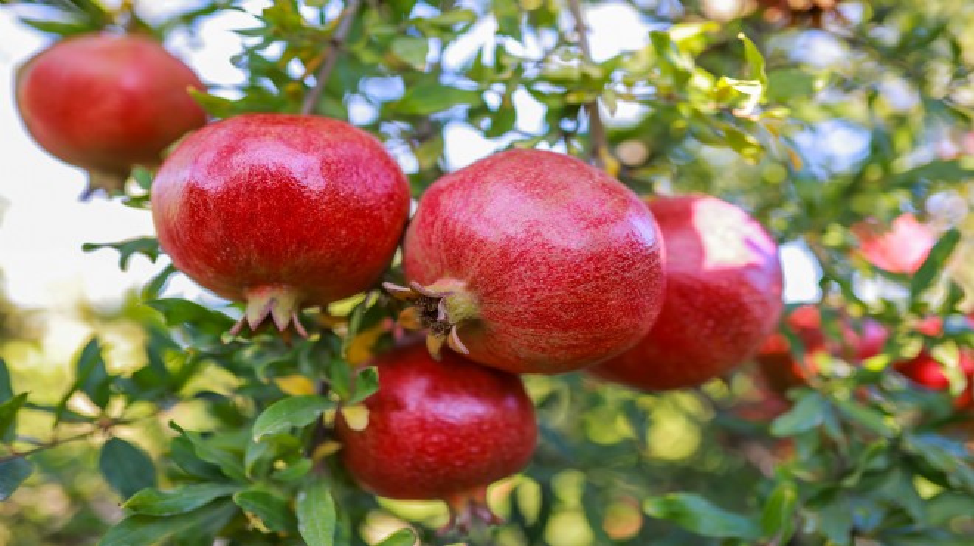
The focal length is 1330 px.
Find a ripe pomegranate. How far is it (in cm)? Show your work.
Location: (532, 264)
Edge pixels: (405, 256), (661, 273)
Span in the image = sqrt((661 - 405)**2 + (273 - 256)**2) = 257 px
True span ~ 8.8 cm
Depth = focal length * true span / span in the image = 1330 * 8.8 / 257 = 45.5 cm
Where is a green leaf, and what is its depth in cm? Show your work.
Location: (700, 517)
Edge pixels: (644, 500), (760, 533)
Span in the image = sqrt((760 - 644)**2 + (533 - 500)**2) = 121 px
True span ~ 4.8 cm
Depth = focal length * true span / span in the image = 1330 * 4.8 / 121 = 52.8 cm
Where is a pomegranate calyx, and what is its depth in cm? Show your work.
Location: (436, 312)
Edge pixels: (384, 282), (470, 351)
Span in the image = sqrt((470 - 384)**2 + (351 - 282)**2) = 110 px
True span ~ 3.8 cm
Depth = focal length * true span / span in the image = 1330 * 3.8 / 110 = 45.9 cm
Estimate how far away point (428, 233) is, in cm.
46.7
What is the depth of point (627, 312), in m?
0.456
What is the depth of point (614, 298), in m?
0.451
